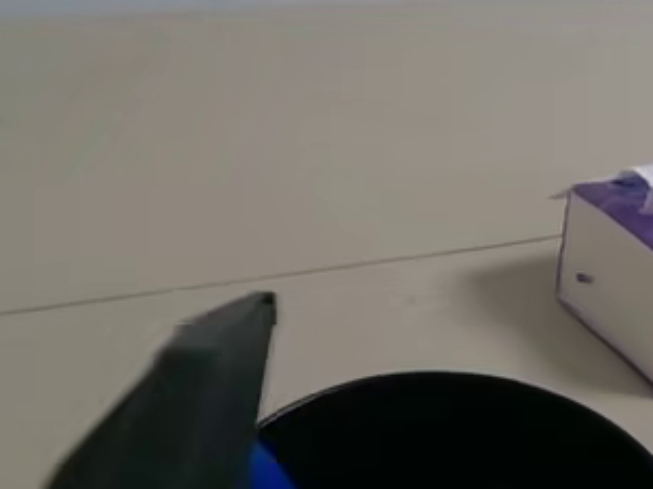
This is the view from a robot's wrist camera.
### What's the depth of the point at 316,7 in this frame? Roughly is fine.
99 centimetres.

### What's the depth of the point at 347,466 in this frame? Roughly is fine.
18 centimetres.

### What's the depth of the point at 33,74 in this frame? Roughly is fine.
76 centimetres.

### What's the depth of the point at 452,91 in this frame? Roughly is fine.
72 centimetres.

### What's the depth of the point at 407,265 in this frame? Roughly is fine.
45 centimetres.

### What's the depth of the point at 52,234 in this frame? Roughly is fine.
49 centimetres.

